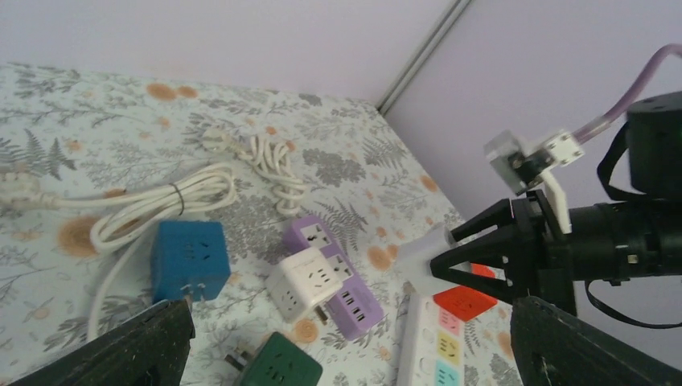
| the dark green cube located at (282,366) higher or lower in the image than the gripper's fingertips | Lower |
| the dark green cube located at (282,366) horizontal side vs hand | Left |
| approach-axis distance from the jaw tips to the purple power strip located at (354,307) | 9.4 inches |
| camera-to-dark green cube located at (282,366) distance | 11.6 inches |
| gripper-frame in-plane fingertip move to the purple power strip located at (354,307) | Right 0.3 inches, down 8.8 inches |
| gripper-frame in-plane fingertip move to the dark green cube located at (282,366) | Left 2.1 inches, down 7.4 inches |
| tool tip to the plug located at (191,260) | 10.1 inches |
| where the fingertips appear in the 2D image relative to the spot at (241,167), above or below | Below |
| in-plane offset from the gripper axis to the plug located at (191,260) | Left 5.5 inches, down 4.5 inches |
